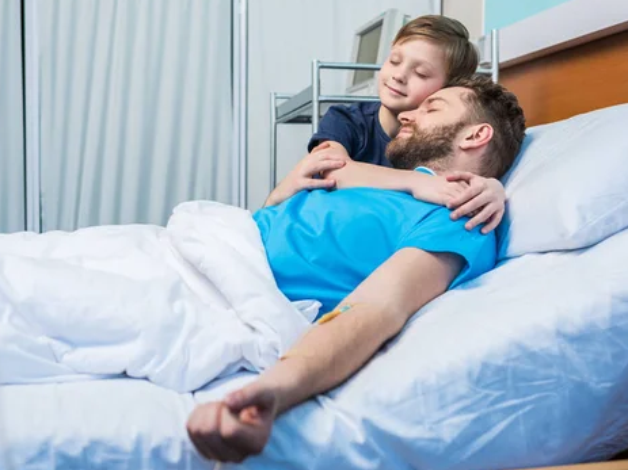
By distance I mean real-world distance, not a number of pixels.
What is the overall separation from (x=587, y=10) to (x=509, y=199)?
2.14 feet

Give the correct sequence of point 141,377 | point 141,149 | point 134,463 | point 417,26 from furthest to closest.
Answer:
point 141,149 → point 417,26 → point 141,377 → point 134,463

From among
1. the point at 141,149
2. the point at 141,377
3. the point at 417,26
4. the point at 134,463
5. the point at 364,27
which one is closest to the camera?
the point at 134,463

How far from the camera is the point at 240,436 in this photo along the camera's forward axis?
1.99 ft

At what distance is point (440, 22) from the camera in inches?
61.9

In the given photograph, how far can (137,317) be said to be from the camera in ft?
2.68

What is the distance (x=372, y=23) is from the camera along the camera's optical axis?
8.57 ft

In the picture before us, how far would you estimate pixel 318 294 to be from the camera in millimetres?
1039

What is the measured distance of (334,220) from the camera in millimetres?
1099

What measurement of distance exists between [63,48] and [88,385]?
2.60m

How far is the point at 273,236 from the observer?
1.12 meters

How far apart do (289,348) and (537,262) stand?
15.4 inches

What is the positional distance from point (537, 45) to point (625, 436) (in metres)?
1.17

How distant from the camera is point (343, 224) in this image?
3.55 feet

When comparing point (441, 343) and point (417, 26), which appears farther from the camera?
point (417, 26)

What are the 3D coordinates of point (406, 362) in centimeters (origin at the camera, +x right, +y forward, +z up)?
(10, 75, -13)

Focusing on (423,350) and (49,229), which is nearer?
(423,350)

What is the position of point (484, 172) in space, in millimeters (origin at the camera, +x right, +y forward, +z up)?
(288, 1222, 105)

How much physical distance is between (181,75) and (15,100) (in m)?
0.69

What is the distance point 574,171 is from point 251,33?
2417mm

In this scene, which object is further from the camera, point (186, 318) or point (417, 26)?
point (417, 26)

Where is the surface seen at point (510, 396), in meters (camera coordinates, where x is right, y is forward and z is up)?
(0.20, 0.74, -0.17)

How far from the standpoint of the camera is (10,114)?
115 inches
